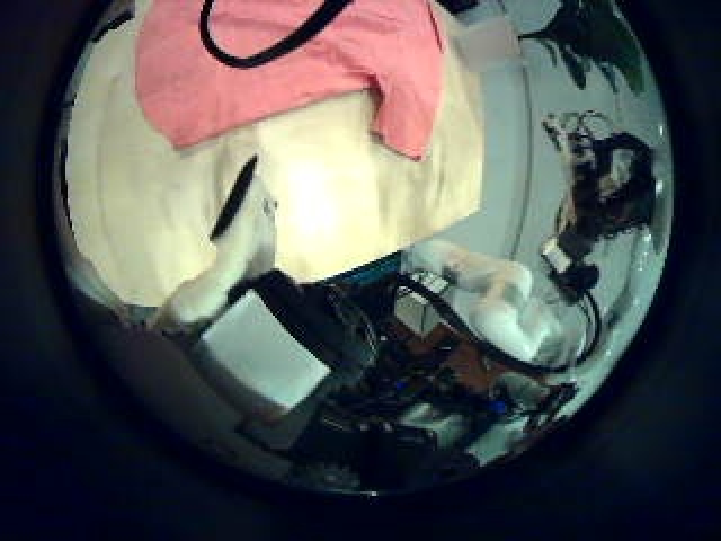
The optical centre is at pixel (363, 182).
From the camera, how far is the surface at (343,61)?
about 23.4 centimetres
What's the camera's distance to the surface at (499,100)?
about 78.0 centimetres
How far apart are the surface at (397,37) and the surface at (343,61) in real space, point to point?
about 17.6 centimetres
